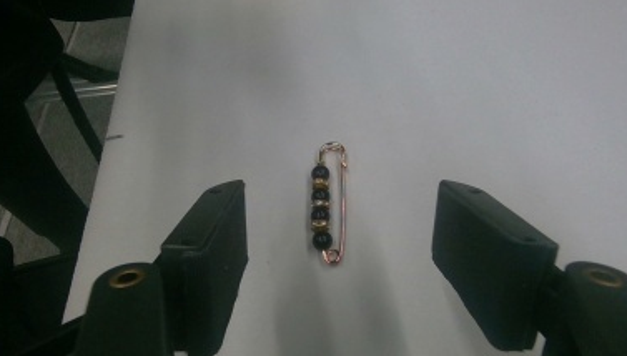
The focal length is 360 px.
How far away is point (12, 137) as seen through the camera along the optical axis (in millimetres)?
272

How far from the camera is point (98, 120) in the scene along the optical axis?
110.3 cm

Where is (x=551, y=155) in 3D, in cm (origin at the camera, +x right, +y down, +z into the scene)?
(10.4, -1.0, 16.1)

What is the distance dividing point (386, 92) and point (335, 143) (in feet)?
0.14

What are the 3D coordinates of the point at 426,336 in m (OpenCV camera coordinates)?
(0.038, 0.054, 0.122)

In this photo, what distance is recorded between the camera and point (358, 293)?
0.13 meters

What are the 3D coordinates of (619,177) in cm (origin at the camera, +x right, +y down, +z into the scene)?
(12.8, 0.0, 15.5)

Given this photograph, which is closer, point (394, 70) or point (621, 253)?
point (621, 253)

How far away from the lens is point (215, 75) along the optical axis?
0.20 metres

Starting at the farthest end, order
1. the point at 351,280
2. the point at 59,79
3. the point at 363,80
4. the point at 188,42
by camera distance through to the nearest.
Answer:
the point at 59,79 → the point at 188,42 → the point at 363,80 → the point at 351,280

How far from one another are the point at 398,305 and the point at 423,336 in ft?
0.04

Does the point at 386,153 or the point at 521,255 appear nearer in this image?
the point at 521,255

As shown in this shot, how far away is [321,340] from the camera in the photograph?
122mm

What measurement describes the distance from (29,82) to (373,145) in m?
0.20

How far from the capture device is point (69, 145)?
1.06m

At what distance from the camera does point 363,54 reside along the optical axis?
0.20 metres

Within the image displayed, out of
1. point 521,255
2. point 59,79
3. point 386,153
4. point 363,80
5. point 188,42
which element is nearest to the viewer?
point 521,255

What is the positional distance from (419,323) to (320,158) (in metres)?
0.08

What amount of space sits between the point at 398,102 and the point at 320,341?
0.12 meters

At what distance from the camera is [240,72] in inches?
7.70

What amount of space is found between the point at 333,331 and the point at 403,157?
3.17 inches

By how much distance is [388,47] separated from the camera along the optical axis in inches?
8.01

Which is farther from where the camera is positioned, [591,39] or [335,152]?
[591,39]
